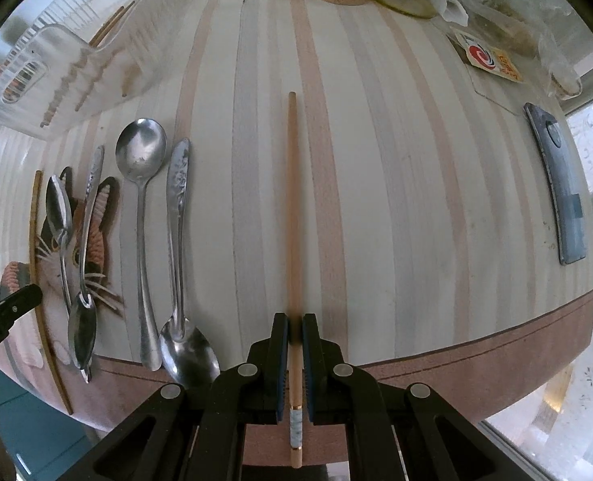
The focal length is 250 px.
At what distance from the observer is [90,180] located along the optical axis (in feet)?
0.443

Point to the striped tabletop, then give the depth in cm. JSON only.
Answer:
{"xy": [397, 205], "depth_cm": 13.2}

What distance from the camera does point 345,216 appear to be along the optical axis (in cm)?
13.2

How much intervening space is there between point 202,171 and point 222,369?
0.379 ft

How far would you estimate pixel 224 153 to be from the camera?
0.136m

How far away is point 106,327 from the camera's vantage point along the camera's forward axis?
125 mm

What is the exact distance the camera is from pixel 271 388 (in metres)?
0.066

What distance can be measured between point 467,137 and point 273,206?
0.147 m

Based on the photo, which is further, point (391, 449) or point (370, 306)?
point (370, 306)

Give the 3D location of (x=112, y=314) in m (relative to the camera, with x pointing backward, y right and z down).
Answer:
(-0.126, -0.123, 0.047)

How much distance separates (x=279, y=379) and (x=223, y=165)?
0.115 metres

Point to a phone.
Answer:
(559, 185)

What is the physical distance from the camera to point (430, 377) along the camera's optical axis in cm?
12.3

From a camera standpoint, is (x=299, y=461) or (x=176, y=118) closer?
(x=299, y=461)

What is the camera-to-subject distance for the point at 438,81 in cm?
14.2

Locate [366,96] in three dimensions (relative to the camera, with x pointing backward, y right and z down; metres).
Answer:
(-0.139, 0.046, -0.096)

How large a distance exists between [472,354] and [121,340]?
0.237m

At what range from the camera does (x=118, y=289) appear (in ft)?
0.421
